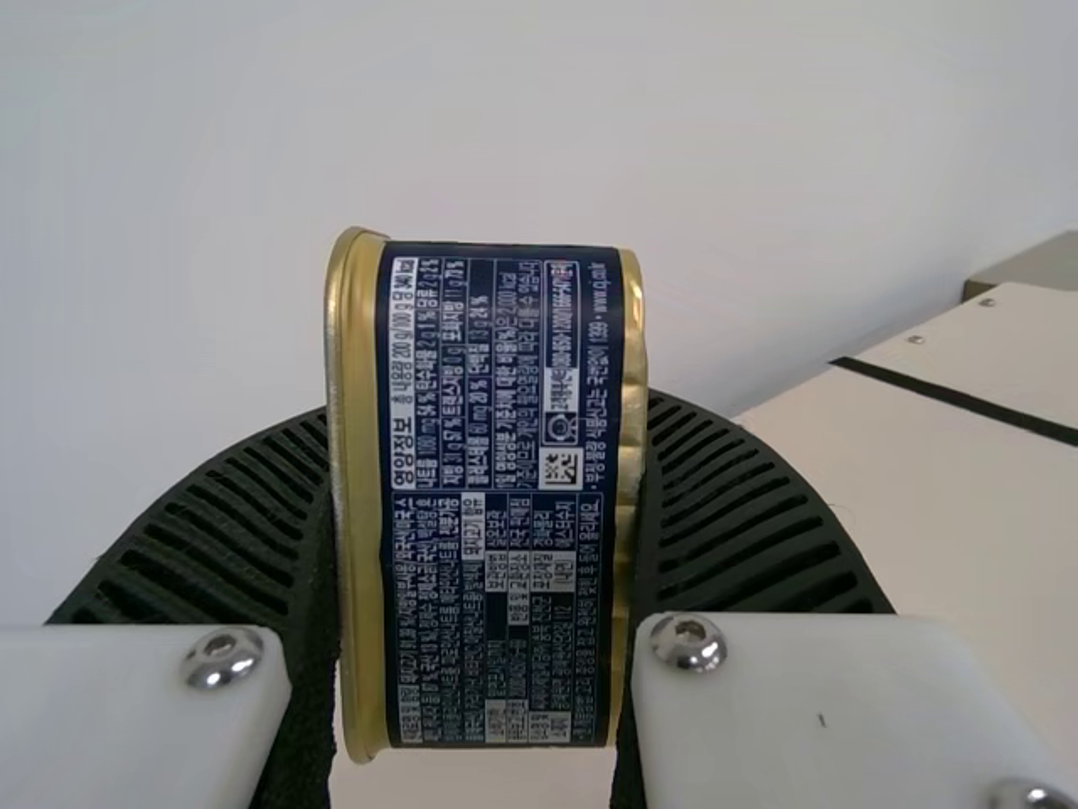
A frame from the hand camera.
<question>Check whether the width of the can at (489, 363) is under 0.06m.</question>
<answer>Yes.</answer>
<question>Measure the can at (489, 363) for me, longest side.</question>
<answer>0.082m end to end.</answer>
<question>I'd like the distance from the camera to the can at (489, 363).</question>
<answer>Around 0.097m.</answer>
